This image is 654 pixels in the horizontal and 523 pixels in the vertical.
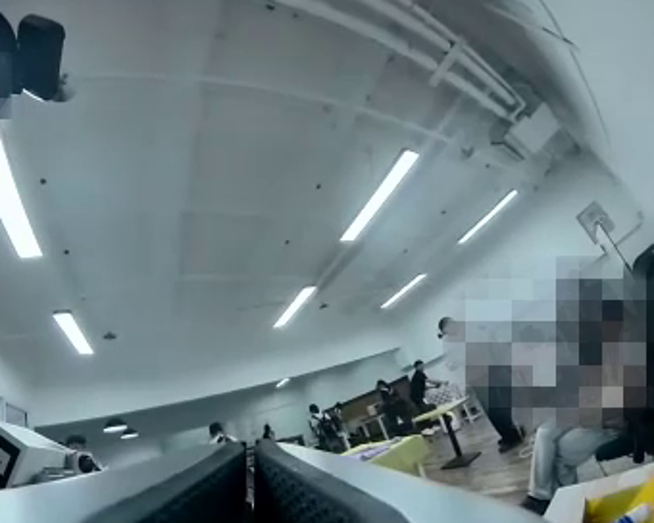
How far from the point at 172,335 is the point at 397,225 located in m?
4.377

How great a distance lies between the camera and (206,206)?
323.3cm

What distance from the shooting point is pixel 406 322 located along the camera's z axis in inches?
274.51

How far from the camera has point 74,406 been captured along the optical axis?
120.69 inches

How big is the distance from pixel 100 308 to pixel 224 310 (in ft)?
7.256

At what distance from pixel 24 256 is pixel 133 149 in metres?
1.393

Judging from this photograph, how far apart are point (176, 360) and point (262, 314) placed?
1.959m

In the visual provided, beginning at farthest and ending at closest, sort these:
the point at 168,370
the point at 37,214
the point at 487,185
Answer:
the point at 487,185
the point at 168,370
the point at 37,214

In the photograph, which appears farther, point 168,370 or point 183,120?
point 168,370

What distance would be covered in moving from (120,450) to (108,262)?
4.412 metres

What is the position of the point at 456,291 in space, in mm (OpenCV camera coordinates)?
(2743, 572, 6116)

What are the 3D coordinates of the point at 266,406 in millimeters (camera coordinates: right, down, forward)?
(-1154, 2994, 5417)

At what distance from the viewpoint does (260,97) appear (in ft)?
8.316

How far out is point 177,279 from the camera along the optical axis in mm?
3964

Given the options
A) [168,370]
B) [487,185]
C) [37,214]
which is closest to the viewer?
[37,214]

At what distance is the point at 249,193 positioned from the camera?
3.377 metres

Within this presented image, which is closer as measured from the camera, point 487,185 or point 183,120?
point 183,120

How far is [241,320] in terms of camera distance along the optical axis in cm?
540.6

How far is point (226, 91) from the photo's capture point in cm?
233.8

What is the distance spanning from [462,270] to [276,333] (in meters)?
4.062

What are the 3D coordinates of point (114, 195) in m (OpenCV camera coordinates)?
(-2.150, -0.770, 2.485)

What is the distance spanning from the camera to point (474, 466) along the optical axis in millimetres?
2826

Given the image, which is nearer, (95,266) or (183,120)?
(183,120)
